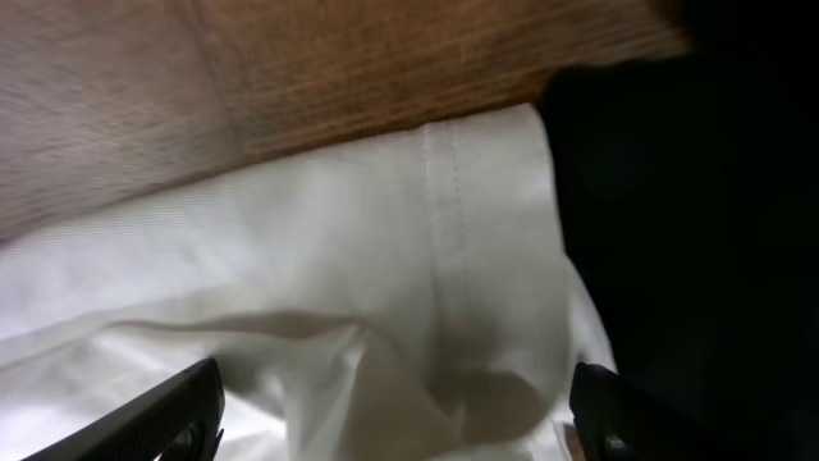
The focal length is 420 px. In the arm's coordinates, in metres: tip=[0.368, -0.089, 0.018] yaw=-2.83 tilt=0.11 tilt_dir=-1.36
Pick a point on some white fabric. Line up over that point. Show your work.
White fabric: at (353, 268)
Spot straight below the gripper: (404, 341)
Gap right in the image ≈ -0.013 m
Gap up in the image ≈ 0.019 m
Image right, in the arm's axes = (cos(yaw), sin(yaw)) = (cos(-2.83), sin(-2.83)) = (-0.952, -0.307)
Image up, in the arm's axes = (-sin(yaw), cos(yaw)) = (0.307, -0.952)
Move = gap right × image right + gap up × image up = -0.013 × (-0.952, -0.307) + 0.019 × (0.307, -0.952) = (0.018, -0.014) m
Target = tip + move = (0.368, -0.089) + (0.018, -0.014) = (0.386, -0.103) m
Length of the move = √(0.018² + (-0.014)²) = 0.023 m
Lined up before moving (within 0.02 m)? 0.023 ≥ 0.02, so no
